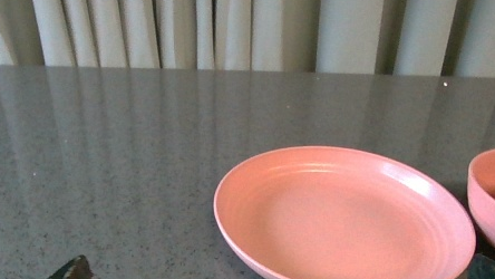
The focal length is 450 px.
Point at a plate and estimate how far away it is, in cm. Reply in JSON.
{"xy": [349, 228], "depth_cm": 35.9}
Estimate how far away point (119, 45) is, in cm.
72.1
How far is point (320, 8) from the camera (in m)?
0.717
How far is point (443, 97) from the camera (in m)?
0.644
